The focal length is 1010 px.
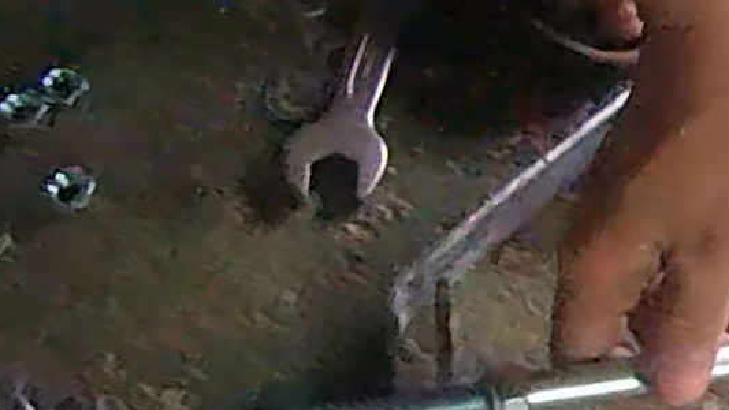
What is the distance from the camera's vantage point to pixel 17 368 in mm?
402

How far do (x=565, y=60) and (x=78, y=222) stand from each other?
21.3 centimetres

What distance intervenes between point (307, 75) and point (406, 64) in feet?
0.145

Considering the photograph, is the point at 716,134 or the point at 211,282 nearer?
the point at 716,134

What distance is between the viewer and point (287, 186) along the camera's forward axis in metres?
0.425

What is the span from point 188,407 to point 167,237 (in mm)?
70

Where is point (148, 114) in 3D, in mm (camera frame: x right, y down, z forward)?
(-90, -38, 443)

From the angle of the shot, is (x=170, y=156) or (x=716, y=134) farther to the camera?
(x=170, y=156)

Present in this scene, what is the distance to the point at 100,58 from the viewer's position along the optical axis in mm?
447

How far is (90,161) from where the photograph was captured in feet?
1.419

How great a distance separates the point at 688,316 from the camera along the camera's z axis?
30.2 cm

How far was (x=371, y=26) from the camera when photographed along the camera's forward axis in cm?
45.8

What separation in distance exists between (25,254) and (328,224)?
0.118m

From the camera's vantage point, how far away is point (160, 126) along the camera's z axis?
441mm

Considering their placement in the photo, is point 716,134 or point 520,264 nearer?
point 716,134

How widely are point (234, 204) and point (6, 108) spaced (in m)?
0.103

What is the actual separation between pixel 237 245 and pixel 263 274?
0.054ft

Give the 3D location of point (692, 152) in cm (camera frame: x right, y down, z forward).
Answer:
(9.5, -1.5, 28.3)

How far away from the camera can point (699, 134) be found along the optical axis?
0.284 meters

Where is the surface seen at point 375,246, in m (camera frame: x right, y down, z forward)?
(0.005, 0.017, 0.419)

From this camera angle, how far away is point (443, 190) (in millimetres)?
428
